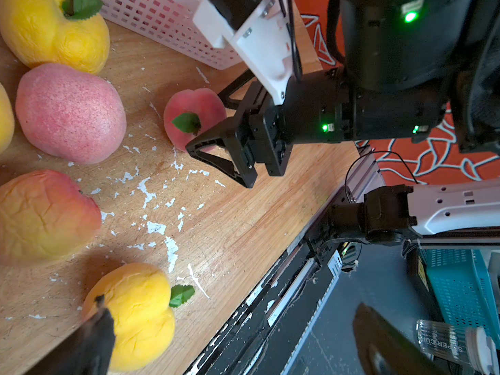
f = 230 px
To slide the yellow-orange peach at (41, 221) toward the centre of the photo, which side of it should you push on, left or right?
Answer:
left
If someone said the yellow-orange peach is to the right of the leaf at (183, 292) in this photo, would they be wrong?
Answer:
yes
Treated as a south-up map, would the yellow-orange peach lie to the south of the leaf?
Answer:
yes
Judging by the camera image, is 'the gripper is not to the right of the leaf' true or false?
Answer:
false
